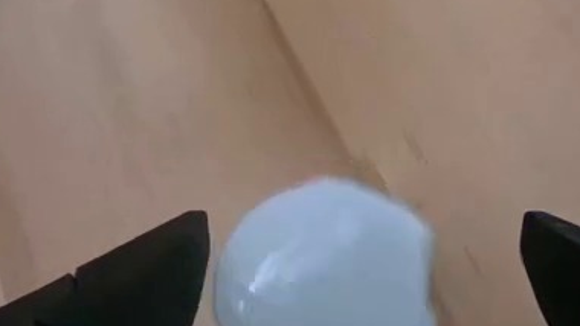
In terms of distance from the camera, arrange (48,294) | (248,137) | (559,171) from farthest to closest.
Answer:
(248,137) → (559,171) → (48,294)

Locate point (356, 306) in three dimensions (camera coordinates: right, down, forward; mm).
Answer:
(12, 25, 87)

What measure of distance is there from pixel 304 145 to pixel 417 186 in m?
0.04

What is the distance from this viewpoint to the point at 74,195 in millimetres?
198

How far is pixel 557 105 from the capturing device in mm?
172

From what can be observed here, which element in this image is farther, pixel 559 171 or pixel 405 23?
pixel 405 23

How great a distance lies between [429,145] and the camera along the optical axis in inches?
6.96

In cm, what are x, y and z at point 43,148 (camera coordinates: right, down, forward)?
(-9.9, -0.6, 20.7)

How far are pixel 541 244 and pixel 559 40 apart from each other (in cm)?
11.6

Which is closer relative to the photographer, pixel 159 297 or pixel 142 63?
pixel 159 297

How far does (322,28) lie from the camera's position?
0.650ft

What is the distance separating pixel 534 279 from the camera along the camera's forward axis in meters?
0.10

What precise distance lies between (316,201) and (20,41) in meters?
0.19

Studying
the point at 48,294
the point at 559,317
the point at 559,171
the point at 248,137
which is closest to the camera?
the point at 48,294

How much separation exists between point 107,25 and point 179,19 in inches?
1.28

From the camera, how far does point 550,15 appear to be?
182mm

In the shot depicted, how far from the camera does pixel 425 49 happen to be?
0.615 ft

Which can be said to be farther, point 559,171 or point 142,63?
point 142,63

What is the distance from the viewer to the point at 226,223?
0.18 meters

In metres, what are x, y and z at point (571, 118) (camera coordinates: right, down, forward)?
(0.102, -0.016, 0.170)

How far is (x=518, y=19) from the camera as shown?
7.24 inches

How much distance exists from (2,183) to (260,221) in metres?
0.15
